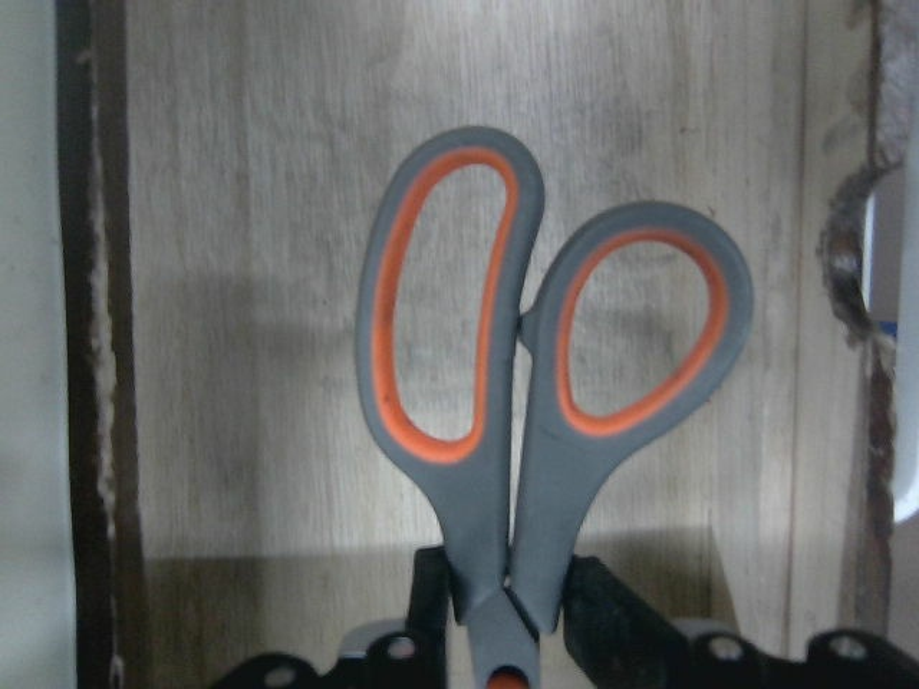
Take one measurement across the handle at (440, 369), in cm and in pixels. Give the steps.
Real span ~ 3.4 cm
Opposite edges: (358, 361), (510, 377)
Span in the image = sqrt((510 - 358)**2 + (377 - 361)**2) = 153 px
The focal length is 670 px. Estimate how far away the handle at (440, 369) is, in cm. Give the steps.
Depth = focal length * real span / span in the image = 670 * 3.4 / 153 = 14.9 cm
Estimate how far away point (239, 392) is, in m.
0.228
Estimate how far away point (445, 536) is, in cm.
15.0
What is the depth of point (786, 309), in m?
0.199
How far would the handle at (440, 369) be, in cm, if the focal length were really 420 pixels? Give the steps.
Depth = focal length * real span / span in the image = 420 * 3.4 / 153 = 9.3 cm
